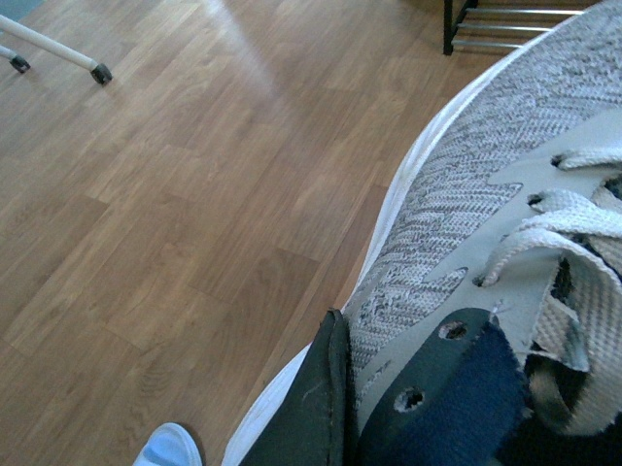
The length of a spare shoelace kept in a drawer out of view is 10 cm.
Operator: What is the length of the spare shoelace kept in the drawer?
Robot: 10 cm
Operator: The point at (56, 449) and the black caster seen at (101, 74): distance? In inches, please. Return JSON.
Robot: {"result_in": 43.1}
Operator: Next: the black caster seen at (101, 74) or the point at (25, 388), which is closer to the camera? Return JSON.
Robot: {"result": "point at (25, 388)"}
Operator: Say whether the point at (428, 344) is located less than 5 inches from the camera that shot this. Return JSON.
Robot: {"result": true}
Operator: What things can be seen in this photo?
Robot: A grey knit sneaker with pale laces, a wood-look floor, white legs with black ends, part of a black rack with metal bars, and a rounded pale blue and white object.
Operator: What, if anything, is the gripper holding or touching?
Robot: The dark gripper finger at the bottom is touching a grey sneaker.
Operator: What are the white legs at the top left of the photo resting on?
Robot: The white legs are resting on the brown wood-look floor.
